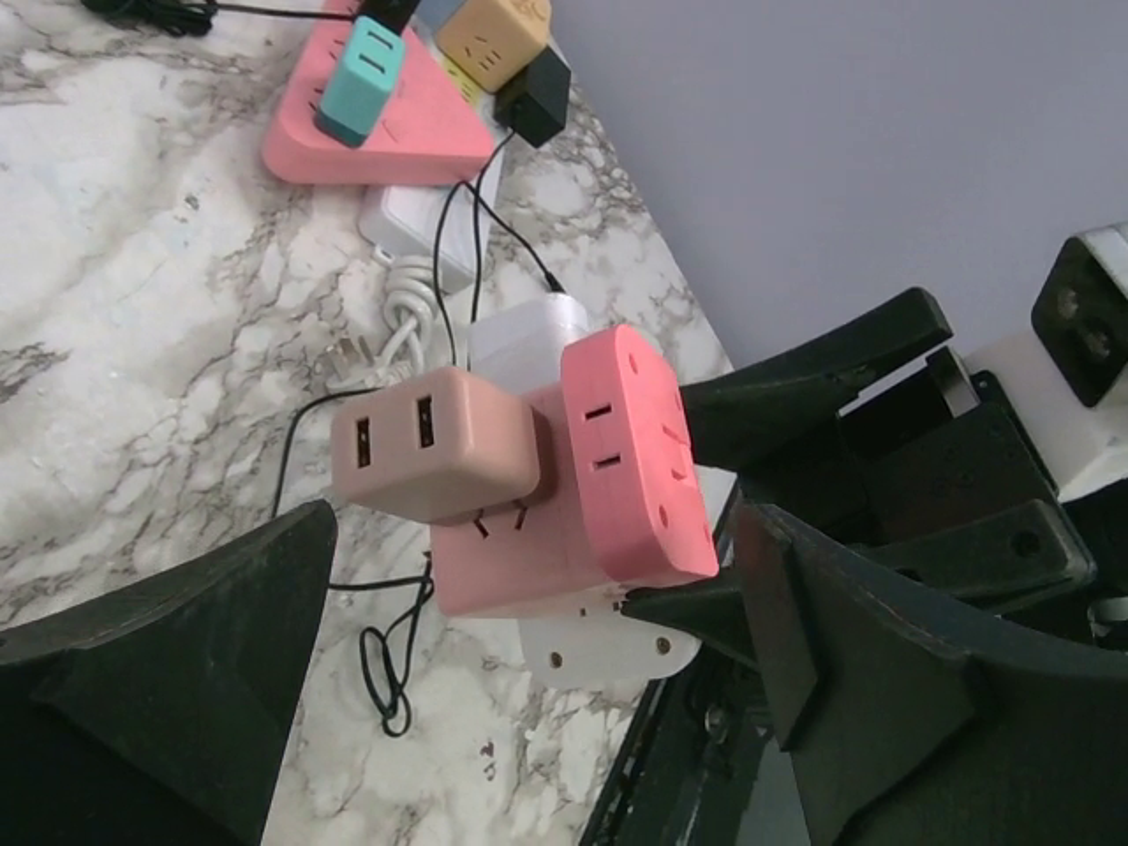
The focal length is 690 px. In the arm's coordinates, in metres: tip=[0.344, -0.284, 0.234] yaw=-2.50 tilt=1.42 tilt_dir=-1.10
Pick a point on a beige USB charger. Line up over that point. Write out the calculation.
Beige USB charger: pixel (436, 448)
Spot straight below the gripper: (163, 643)
Offset right in the picture ≈ -0.019 m (as if seen from straight overhead; perspective puts the point's pixel right of the landing spot)
Offset up in the picture ≈ 0.015 m
Picture right, in the arm's axes = (cos(yaw), sin(yaw)) = (cos(-2.50), sin(-2.50)) = (-0.801, -0.598)
Picture up, in the arm's axes = (-sin(yaw), cos(yaw)) = (0.598, -0.801)
Move = offset right × picture right + offset up × picture up = -0.019 × (-0.801, -0.598) + 0.015 × (0.598, -0.801) = (0.024, -0.001) m
New position = tip + move = (0.344, -0.284) + (0.024, -0.001) = (0.368, -0.285) m
Distance to move = √(0.024² + (-0.001)²) = 0.024 m
Lined up before the move (within 0.02 m)? 0.024 ≥ 0.02, so no
